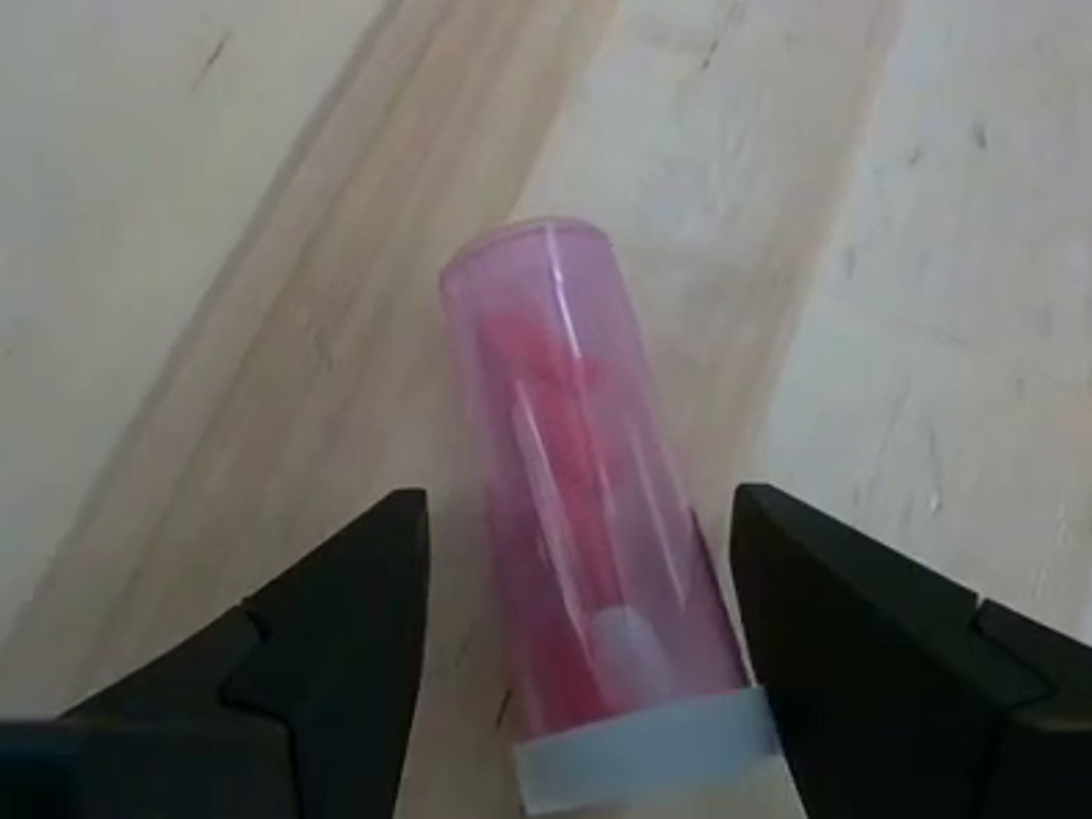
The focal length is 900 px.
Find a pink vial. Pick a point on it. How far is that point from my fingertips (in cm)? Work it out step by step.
Where the fingertips would meet: pixel (601, 539), depth ~ 10.9 cm
Pink vial: pixel (645, 718), depth ~ 9.4 cm
Ahead = object depth - fingertip depth = 9.4 - 10.9 = -1.5 cm
Right of the fingertips ~ 0.3 cm
Down from the fingertips ~ 1.6 cm
Distance = sqrt(ahead**2 + right**2 + down**2) = sqrt((-1.5)**2 + 0.3**2 + 1.6**2) = 2.2 cm
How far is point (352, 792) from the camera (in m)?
0.07
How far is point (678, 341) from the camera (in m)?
0.13
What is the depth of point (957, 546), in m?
0.12
